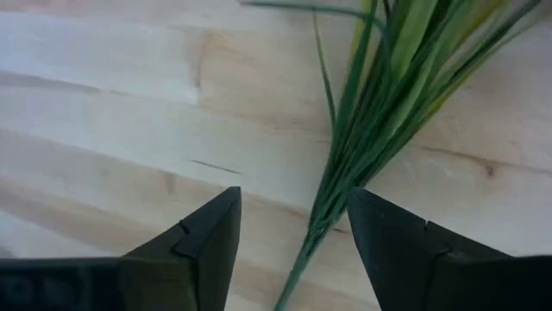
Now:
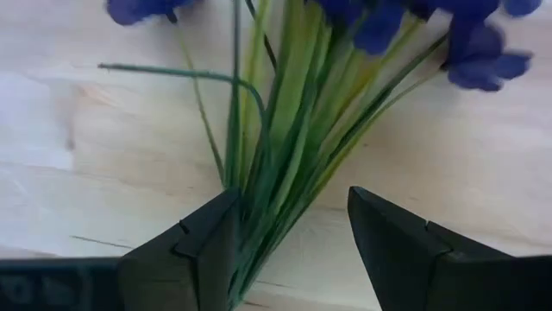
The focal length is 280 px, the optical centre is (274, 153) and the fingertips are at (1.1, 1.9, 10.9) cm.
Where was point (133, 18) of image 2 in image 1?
out of view
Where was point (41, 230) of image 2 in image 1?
[168, 153]
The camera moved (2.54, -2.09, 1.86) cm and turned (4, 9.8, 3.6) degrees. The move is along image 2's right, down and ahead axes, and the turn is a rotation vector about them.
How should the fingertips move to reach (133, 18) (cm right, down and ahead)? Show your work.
Match in image 1: out of view, so can't triangulate
Depth ≈ 10.8 cm
Right of the camera = (x - centre x) · depth / focal length = (133 - 274) · 10.8 / 280 = -5.4 cm
Down from the camera = (y - centre y) · depth / focal length = (18 - 153) · 10.8 / 280 = -5.2 cm
Offset = (right, down, depth) - fingertips = (-5.4, -5.2, 10.8) - (1.1, 1.9, 10.9) = (-6.5, -7.1, -0.1) cm
Between the fingers? no
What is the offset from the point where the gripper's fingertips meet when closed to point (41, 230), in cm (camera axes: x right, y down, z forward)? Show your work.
Match in image 1: (168, 153)
Lens distortion: small
Without the rotation = (168, 153) rotated by (-4, -9.8, -3.6) degrees = (109, 182)
Shift in x = 109 - 41 = 68 px
Pixels from centre = 109 - 274 = -165 px
Depth = (focal length · move right - pixels from centre · move ahead) / shift = (280 · 2.54 - (-165) · 1.86) / 68 = (711.2 - (-306.9)) / 68 = 1018.1 / 68 = 15.0 cm
Right of the camera = (x - centre x) · depth / focal length = (41 - 274) · 15.0 / 280 = -12.5 cm
Down from the camera = (y - centre y) · depth / focal length = (230 - 153) · 15.0 / 280 = 4.1 cm
Offset = (right, down, depth) - fingertips = (-12.5, 4.1, 15.0) - (1.1, 1.9, 10.9) = (-13.6, 2.2, 4.1) cm
Between the fingers? no
